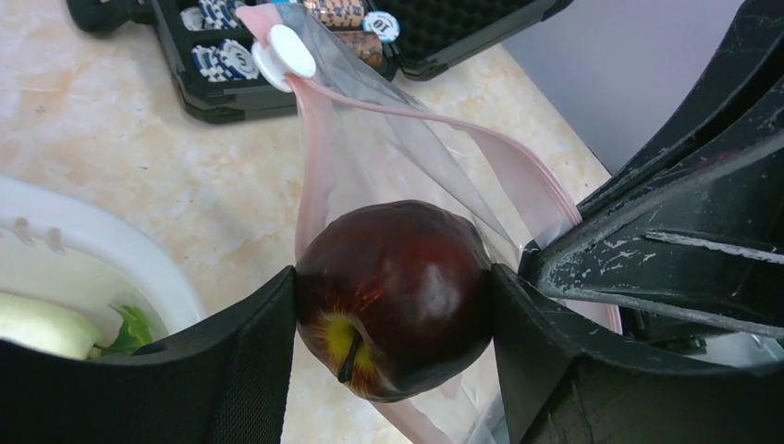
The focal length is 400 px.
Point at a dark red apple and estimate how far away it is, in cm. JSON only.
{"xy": [396, 310], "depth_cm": 10.8}
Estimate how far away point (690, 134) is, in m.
0.123
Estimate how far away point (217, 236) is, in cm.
33.4
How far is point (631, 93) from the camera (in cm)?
58.8
